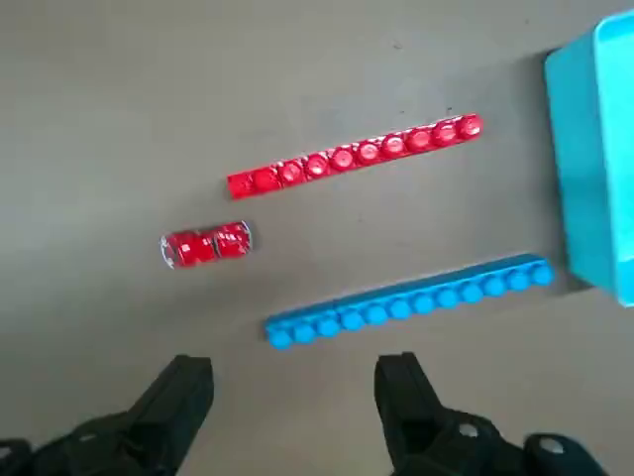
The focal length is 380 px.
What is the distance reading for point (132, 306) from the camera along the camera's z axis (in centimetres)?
52.4

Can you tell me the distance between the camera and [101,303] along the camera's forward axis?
52.2 centimetres

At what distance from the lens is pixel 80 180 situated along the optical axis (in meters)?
0.488

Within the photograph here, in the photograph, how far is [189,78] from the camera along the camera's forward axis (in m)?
0.470

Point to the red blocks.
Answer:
(354,158)

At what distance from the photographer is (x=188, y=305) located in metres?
0.528

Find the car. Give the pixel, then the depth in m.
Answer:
(205, 247), 0.480 m

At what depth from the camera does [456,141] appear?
1.500 feet

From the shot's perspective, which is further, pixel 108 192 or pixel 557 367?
pixel 557 367

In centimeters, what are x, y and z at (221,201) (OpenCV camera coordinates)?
(-12.9, -5.3, 50.2)

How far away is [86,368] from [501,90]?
26.77 inches

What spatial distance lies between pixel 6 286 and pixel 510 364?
0.719 m

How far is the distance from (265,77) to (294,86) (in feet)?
0.121

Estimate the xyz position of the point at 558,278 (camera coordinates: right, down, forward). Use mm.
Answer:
(342, 52, 546)

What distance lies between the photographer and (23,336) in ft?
1.722

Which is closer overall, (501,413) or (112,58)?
(112,58)

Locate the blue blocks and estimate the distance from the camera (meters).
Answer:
(406, 302), 0.490 meters

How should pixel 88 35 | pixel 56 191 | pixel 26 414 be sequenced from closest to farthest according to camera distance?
pixel 88 35
pixel 56 191
pixel 26 414

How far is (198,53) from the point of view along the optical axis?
1.525 feet

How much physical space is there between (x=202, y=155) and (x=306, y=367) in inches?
12.87
